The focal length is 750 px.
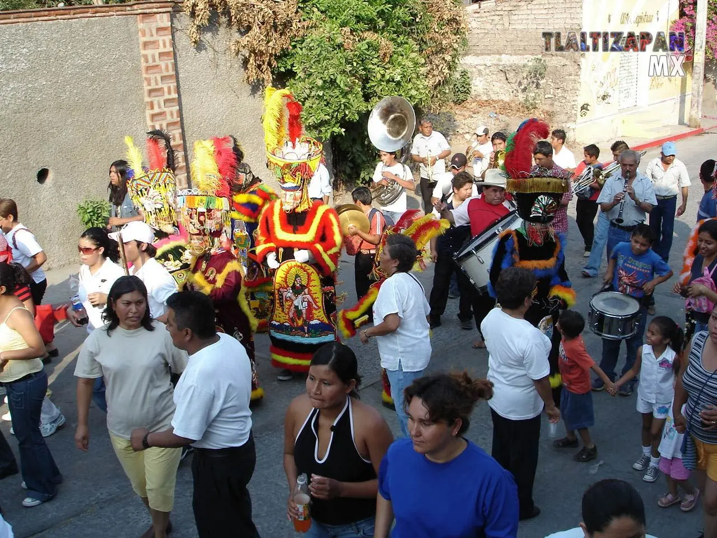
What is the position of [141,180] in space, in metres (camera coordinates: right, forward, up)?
(-1.98, 6.87, 0.81)

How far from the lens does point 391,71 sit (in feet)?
40.6

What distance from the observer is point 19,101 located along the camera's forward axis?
9.41m

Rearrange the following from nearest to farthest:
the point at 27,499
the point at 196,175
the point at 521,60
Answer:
1. the point at 27,499
2. the point at 196,175
3. the point at 521,60

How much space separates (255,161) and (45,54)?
12.8ft

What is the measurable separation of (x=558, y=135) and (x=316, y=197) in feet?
12.2

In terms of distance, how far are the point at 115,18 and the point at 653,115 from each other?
1638 centimetres

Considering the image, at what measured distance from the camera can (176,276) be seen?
6.30 meters

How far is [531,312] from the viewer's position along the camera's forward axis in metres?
5.81

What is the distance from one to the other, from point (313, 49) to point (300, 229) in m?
5.89

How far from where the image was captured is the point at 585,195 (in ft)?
31.8

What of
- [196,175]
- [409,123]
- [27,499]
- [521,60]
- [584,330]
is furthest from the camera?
[521,60]

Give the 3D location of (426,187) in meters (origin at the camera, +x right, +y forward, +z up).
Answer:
(1.02, 11.28, 1.23)

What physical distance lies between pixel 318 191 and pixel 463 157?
1.88 m

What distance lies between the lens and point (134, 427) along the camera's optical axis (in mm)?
4395

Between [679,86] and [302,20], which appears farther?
[679,86]

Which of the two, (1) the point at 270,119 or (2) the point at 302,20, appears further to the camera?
(2) the point at 302,20

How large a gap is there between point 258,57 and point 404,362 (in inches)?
307

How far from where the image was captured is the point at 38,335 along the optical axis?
16.1 ft

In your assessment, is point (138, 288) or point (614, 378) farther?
point (614, 378)

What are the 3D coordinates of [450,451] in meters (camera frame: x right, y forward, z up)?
(0.36, 2.89, -0.71)

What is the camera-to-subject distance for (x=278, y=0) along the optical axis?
38.1ft

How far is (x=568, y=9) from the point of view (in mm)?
18109
